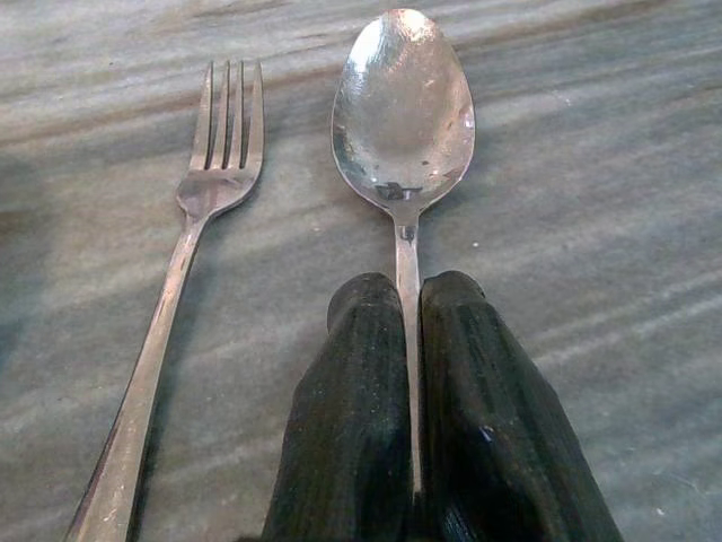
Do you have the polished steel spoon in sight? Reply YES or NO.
YES.

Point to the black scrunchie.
Not in this picture.

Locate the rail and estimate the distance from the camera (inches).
Can't see any rail.

